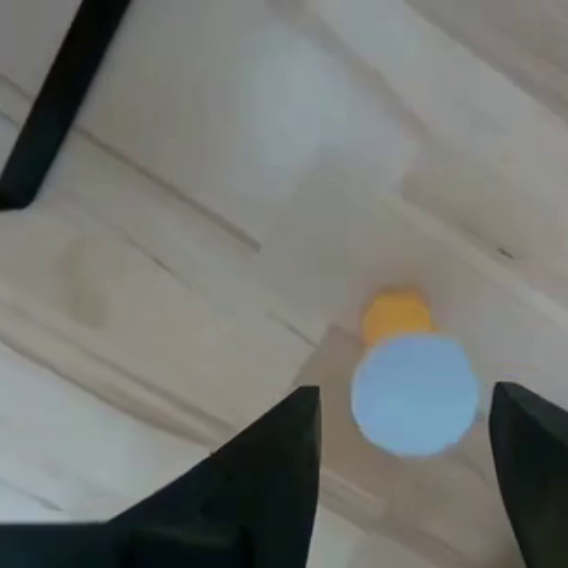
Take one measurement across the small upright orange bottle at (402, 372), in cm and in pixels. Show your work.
Physical size ≈ 2.4 cm
Edges: (354, 372), (473, 372)
Size in pixels = 473 - 354 = 119 px
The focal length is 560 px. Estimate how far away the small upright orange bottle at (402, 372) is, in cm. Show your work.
Distance = focal length · physical size / size in pixels = 560 · 2.4 / 119 = 11.3 cm
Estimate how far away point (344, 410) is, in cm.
18.0
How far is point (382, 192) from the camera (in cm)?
16.3
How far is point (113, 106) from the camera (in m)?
0.157
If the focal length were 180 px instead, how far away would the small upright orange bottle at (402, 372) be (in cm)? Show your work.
Distance = focal length · physical size / size in pixels = 180 · 2.4 / 119 = 3.6 cm
